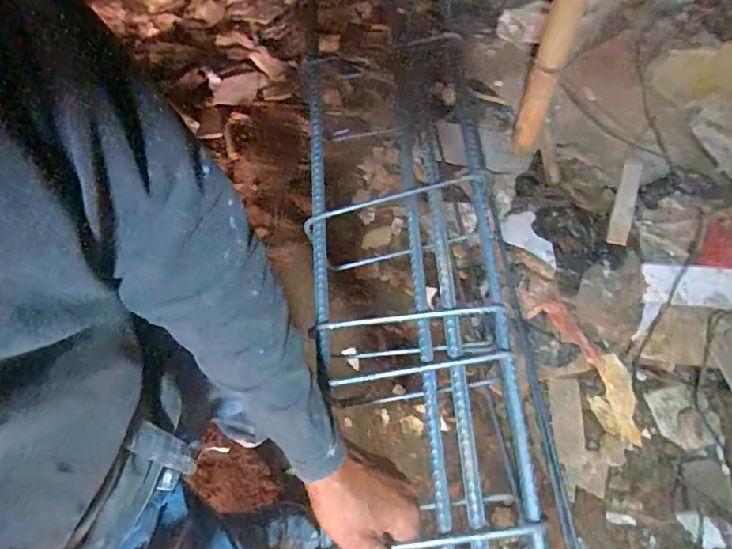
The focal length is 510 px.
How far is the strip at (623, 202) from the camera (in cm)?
135.1
